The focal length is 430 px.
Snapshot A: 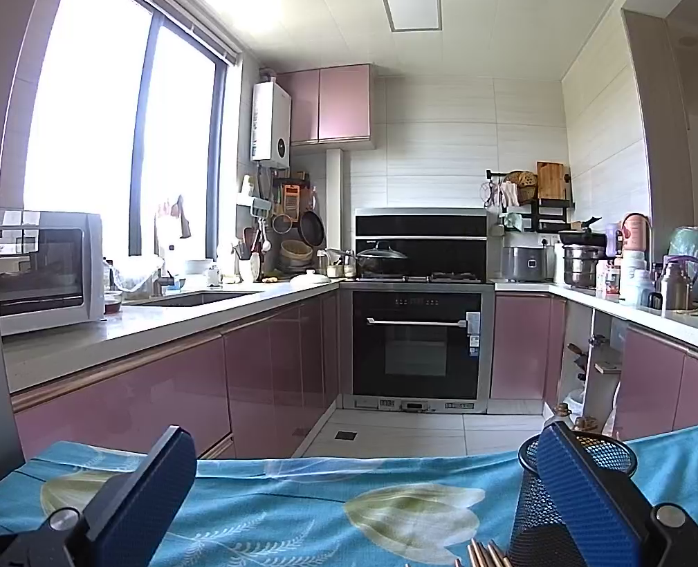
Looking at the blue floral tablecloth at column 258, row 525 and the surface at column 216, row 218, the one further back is the surface at column 216, row 218.
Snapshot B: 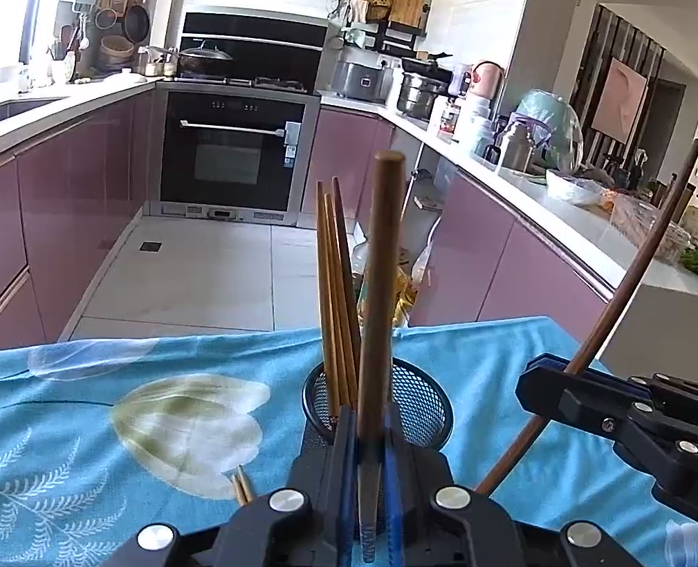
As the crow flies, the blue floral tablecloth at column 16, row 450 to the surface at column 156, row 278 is 5.5 feet.
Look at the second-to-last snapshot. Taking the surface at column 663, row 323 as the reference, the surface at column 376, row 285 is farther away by 5.2 feet.
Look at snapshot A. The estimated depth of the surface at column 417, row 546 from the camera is 1.0 feet.
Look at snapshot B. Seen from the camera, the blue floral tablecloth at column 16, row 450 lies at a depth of 0.7 feet.
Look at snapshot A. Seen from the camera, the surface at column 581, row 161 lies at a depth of 8.1 feet.
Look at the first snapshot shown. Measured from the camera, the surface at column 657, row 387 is 3.2 feet away.
